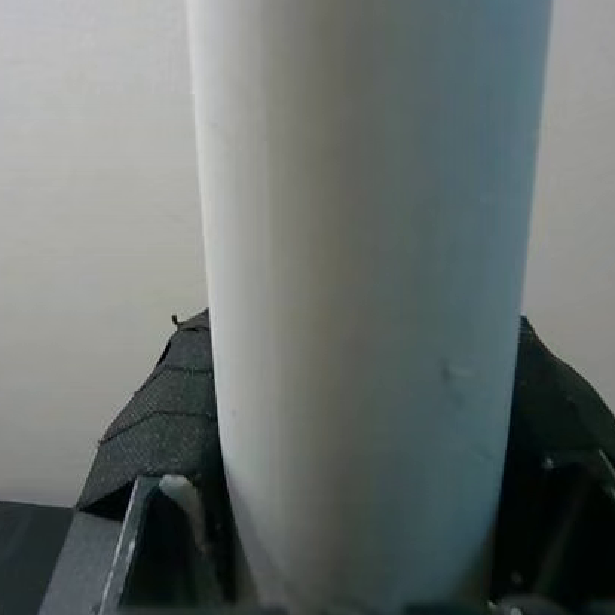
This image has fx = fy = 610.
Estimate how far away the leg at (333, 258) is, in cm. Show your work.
True size ~ 3.3 cm
Edge pixels: (205, 258), (525, 258)
Apparent size = 525 - 205 = 320 px
Depth = focal length * true size / apparent size = 610 * 3.3 / 320 = 6.3 cm
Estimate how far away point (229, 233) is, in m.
0.061
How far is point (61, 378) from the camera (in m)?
0.608
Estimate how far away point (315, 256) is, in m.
0.058
